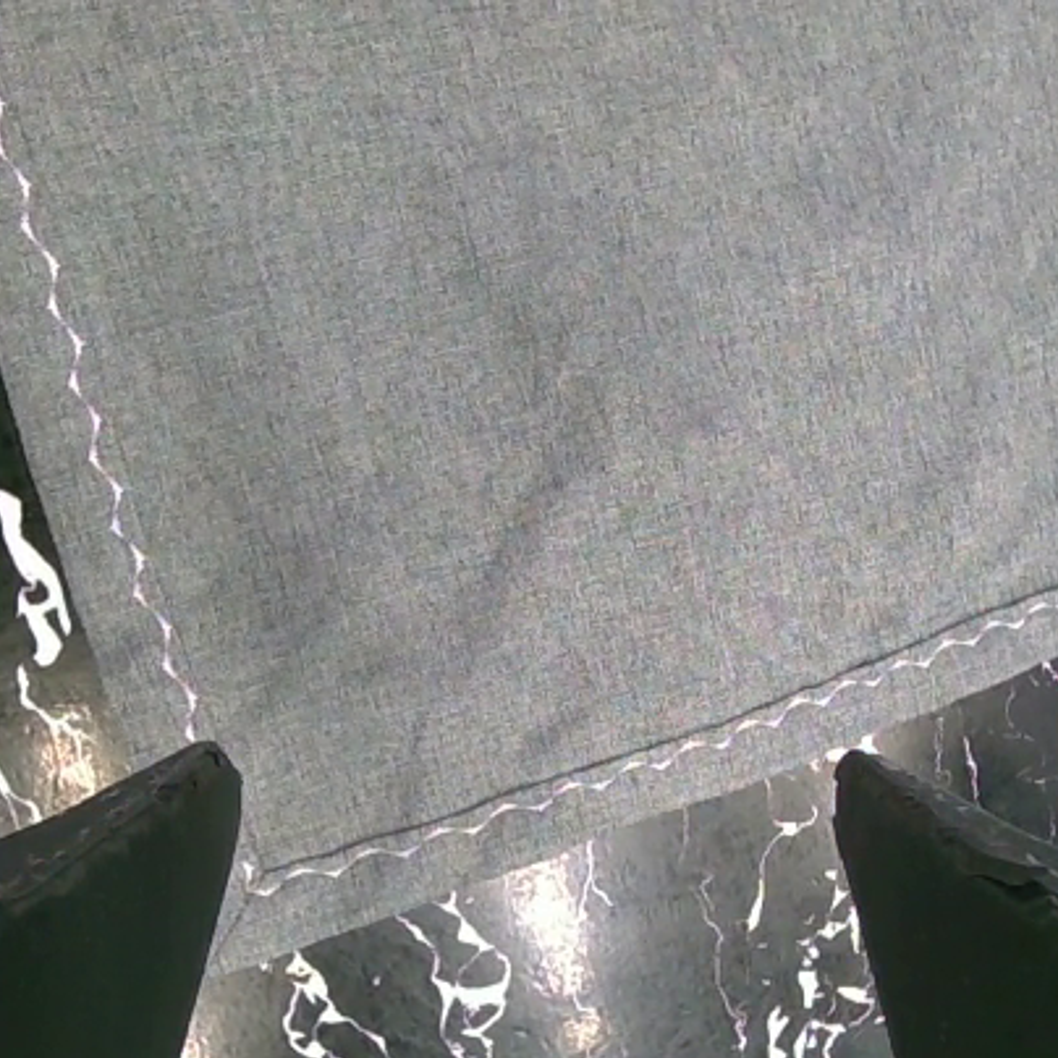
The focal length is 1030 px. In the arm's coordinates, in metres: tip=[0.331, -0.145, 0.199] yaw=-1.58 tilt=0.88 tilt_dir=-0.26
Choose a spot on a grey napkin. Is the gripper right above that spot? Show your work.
Grey napkin: pixel (566, 412)
Going straight down, the gripper lands at: (383, 686)
Offset right in the image ≈ 0.059 m
Offset up in the image ≈ 0.092 m
Image right, in the arm's axes = (cos(yaw), sin(yaw)) = (cos(-1.58), sin(-1.58)) = (-0.009, -1.000)
Image up, in the arm's axes = (-sin(yaw), cos(yaw)) = (1.000, -0.009)
Move = offset right × image right + offset up × image up = 0.059 × (-0.009, -1.000) + 0.092 × (1.000, -0.009) = (0.091, -0.060) m
Target = tip + move = (0.331, -0.145) + (0.091, -0.060) = (0.422, -0.205) m
Distance to move = √(0.091² + (-0.060)²) = 0.109 m
Lined up (within 0.02 m)? 0.109 ≥ 0.02, so no
